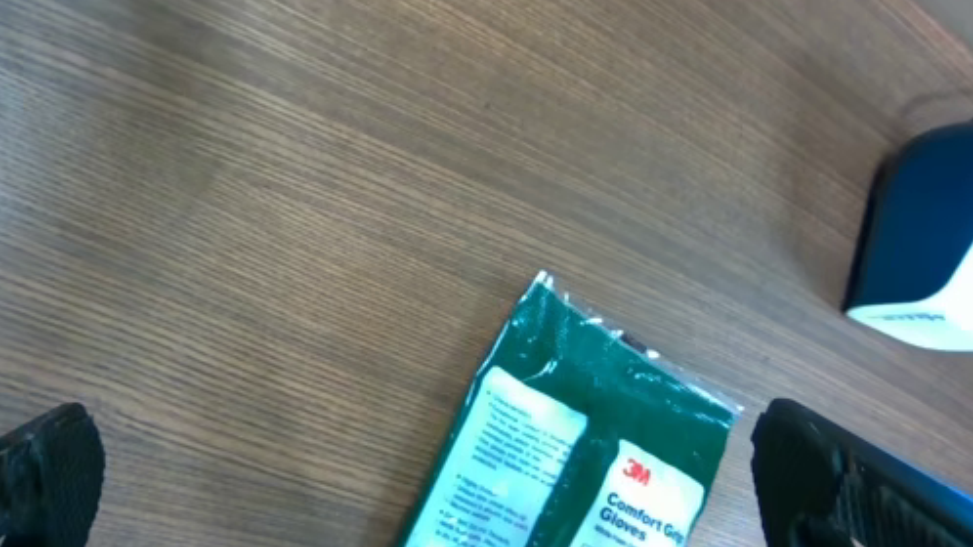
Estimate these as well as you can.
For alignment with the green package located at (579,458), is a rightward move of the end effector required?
yep
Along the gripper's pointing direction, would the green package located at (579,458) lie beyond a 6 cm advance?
yep
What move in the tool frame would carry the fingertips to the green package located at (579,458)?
right: 6.5 cm, then down: 14.4 cm, then forward: 13.0 cm
